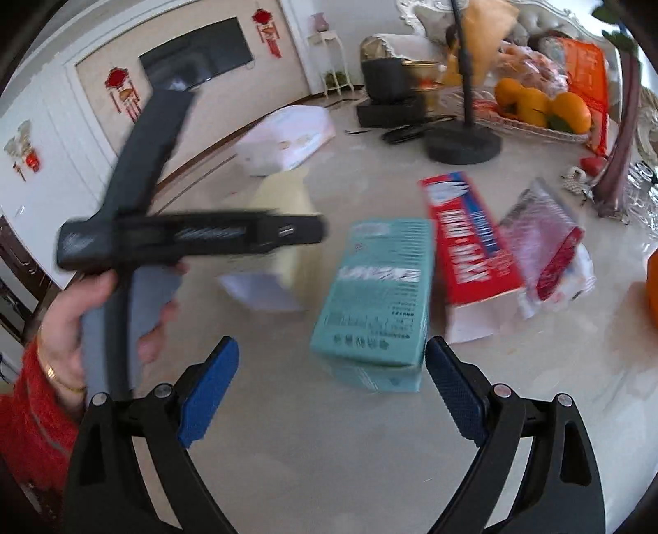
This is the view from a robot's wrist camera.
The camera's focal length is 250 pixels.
[request] the depth at the red box @ (x=465, y=242) in cm?
[reply] ~12.2cm.
[request] Next, the distance between the red box @ (x=465, y=242) and the teal box @ (x=378, y=296). I need it in cm.
[reply] ~5.7cm.
[request] From where this photo was taken, how far away is the teal box @ (x=378, y=296) in cm?
[reply] ~11.2cm.
[request] Which of these is closer to the viewer: the point at (x=269, y=316) or the crumpled plastic wrapper @ (x=547, y=255)?
[reply] The crumpled plastic wrapper @ (x=547, y=255).
[request] Find the depth of the point at (x=272, y=243). I need it in cm.
[reply] ~11.0cm.
